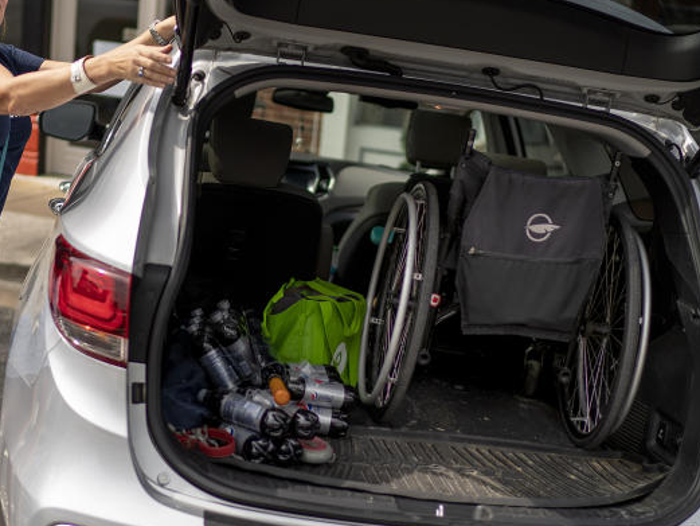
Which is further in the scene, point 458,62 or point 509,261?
point 509,261

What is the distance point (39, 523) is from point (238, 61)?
4.21ft

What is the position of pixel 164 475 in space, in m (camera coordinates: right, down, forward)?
(-0.40, 0.46, 2.32)

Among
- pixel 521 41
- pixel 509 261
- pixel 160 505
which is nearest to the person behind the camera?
pixel 160 505

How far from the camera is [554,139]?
17.0 feet

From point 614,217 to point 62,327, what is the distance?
1.99 meters

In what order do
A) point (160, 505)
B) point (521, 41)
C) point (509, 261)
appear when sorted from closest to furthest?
point (160, 505) < point (521, 41) < point (509, 261)

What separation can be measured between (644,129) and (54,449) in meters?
1.74

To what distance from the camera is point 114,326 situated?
2350mm

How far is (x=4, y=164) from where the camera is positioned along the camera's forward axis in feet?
9.59

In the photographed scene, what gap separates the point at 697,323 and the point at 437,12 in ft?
3.37

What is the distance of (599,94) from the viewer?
2.97 meters

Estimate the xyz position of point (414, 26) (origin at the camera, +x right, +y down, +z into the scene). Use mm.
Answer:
(160, -590, 2739)

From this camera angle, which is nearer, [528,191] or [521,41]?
[521,41]

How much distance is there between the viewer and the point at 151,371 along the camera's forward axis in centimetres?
239

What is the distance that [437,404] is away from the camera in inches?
145

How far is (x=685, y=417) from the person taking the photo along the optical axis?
2.85 metres

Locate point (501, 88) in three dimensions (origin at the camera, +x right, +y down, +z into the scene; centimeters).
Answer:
(41, -47, 297)

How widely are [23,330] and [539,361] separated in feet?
6.37

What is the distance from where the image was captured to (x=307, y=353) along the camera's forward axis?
3.58 metres

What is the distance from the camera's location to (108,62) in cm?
245

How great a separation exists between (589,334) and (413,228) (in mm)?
742

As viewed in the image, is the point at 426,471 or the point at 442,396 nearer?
the point at 426,471
